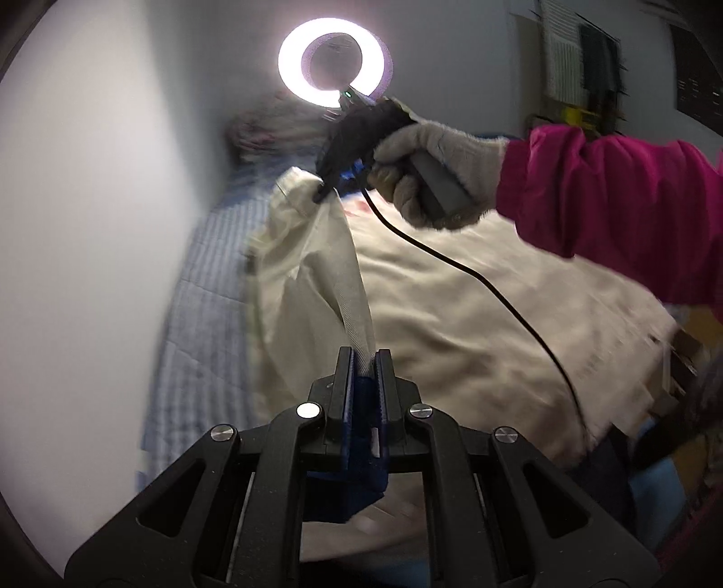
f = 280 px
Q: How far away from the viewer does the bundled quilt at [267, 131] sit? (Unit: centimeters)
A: The depth is 120.0cm.
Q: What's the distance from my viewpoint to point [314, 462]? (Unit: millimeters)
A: Approximately 67mm.
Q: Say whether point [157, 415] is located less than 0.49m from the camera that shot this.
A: yes
